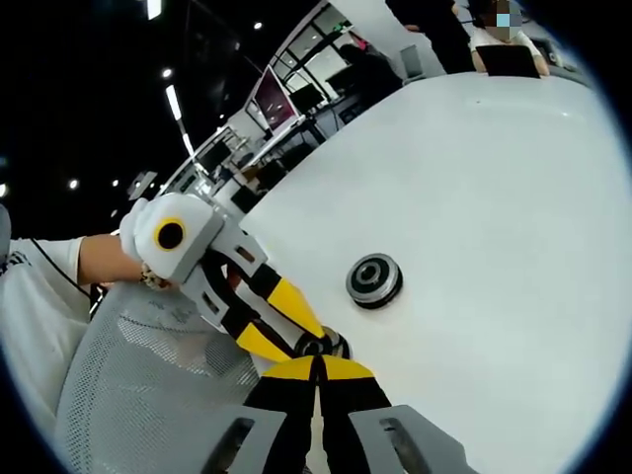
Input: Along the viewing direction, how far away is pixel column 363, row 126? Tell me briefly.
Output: 51.4 centimeters from the camera.
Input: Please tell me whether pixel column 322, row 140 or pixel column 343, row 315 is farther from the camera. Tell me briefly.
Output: Pixel column 322, row 140 is further away.
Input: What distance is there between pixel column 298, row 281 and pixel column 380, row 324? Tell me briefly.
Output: Best guess: 11.2 centimeters.
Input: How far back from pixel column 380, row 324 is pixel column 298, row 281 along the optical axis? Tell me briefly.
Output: Roughly 8.9 centimeters.
